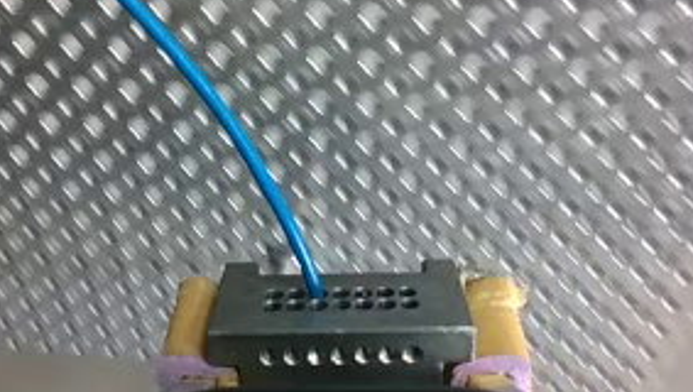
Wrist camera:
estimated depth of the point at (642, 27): 265 millimetres
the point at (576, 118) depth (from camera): 294 millimetres
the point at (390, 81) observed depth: 291 millimetres
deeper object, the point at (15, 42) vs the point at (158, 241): the point at (158, 241)
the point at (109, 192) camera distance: 350 millimetres
